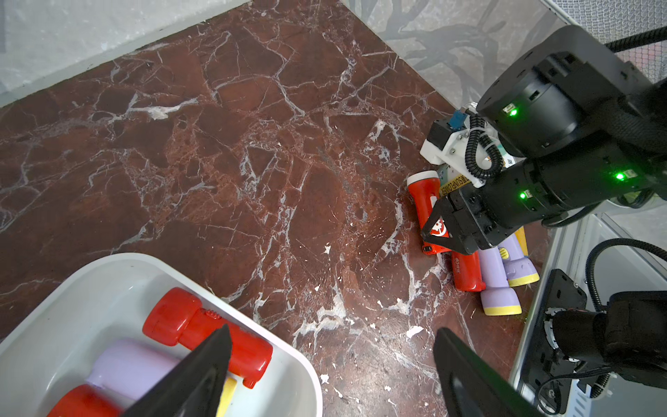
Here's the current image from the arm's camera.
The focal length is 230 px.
(1) Is the target, the shallow white plastic tray at pixel (98, 307), left or right of where the fingers are?
Solution: left
(2) Report the depth value at the shallow white plastic tray at pixel (98, 307). Report lengths in inches. No need to be exact.
Solution: 9 inches
